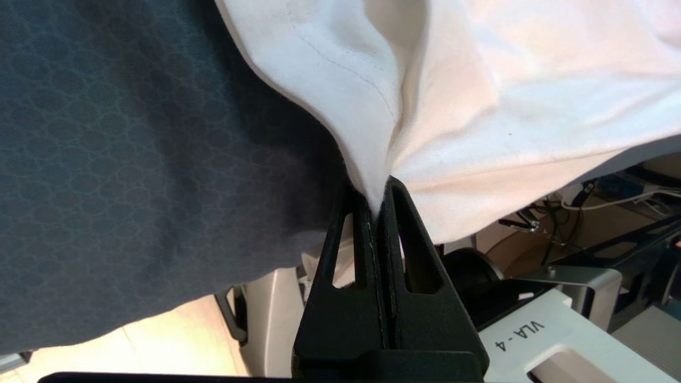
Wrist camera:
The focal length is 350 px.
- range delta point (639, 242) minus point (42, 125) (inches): 10.8
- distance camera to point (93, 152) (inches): 4.5
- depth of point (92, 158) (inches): 4.5
